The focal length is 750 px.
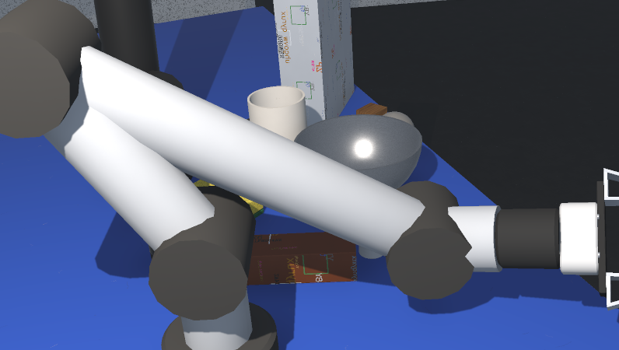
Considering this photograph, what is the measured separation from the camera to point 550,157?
261.8 cm

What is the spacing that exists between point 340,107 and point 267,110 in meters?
0.244

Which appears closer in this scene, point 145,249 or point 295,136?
point 145,249

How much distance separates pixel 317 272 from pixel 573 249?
26.3 cm

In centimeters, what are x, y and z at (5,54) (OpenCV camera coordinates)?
(-20.8, -8.2, 51.5)

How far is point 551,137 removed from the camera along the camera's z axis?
9.039 feet

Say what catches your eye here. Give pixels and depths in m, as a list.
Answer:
- bowl [367, 145]: 1.010 m
- box [316, 48]: 1.050 m

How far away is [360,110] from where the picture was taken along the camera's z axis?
1.077 metres

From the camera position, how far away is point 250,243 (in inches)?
25.16

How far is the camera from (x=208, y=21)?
5.537 feet

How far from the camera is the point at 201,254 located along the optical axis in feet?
1.940

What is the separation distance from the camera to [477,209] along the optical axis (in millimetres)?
691

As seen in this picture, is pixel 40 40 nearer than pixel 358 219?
Yes

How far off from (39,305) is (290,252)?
0.896 feet

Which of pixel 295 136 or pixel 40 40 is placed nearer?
pixel 40 40

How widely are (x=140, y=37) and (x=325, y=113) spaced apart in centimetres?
30.4

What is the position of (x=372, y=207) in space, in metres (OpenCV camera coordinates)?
(0.055, 0.028, 0.661)

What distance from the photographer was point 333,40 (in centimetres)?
111.3
